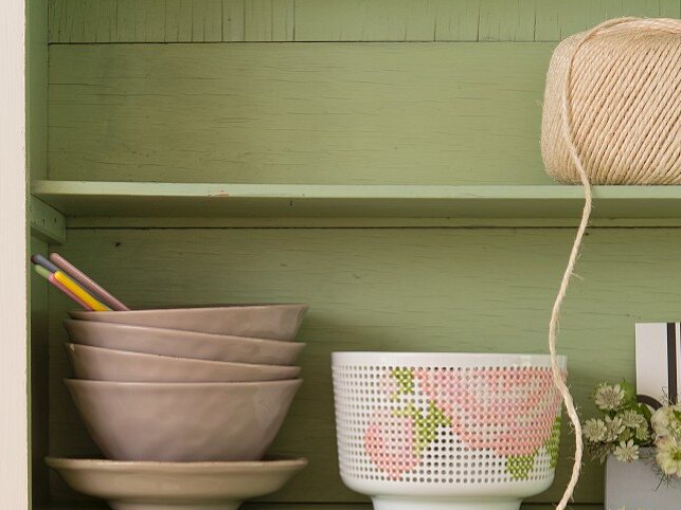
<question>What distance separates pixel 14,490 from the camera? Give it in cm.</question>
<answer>155</answer>
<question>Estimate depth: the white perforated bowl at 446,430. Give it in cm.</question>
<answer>156</answer>
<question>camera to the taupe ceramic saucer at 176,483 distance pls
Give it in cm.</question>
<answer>158</answer>
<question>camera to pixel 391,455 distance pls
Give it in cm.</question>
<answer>157</answer>
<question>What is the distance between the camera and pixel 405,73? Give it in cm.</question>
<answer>173</answer>
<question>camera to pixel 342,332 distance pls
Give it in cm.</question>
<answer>173</answer>
